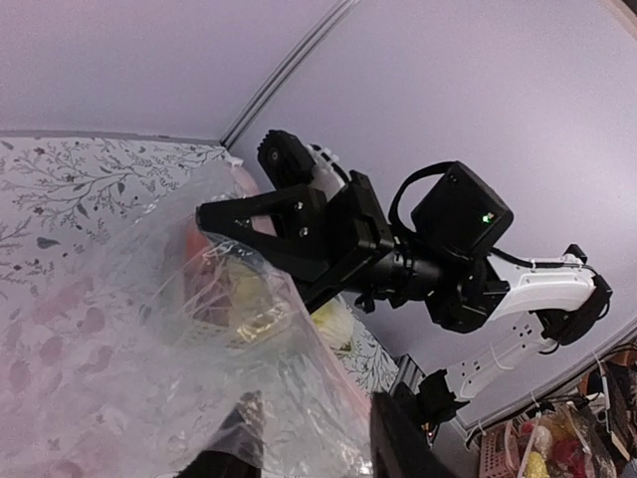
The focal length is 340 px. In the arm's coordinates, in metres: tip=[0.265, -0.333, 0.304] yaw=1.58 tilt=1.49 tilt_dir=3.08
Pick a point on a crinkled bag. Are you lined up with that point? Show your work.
Crinkled bag: at (126, 367)
Spot straight below the gripper: below the picture
Gap right in the picture ≈ -0.021 m
Gap up in the picture ≈ 0.144 m
Picture right, in the arm's axes = (cos(yaw), sin(yaw)) = (cos(1.58), sin(1.58)) = (-0.009, 1.000)
Picture up, in the arm's axes = (-sin(yaw), cos(yaw)) = (-1.000, -0.009)
Move = gap right × picture right + gap up × picture up = -0.021 × (-0.009, 1.000) + 0.144 × (-1.000, -0.009) = (-0.144, -0.022) m
New position = tip + move = (0.265, -0.333) + (-0.144, -0.022) = (0.121, -0.355) m
Length of the move = √((-0.144)² + (-0.022)²) = 0.146 m
Lined up (within 0.02 m)? 0.146 ≥ 0.02, so no
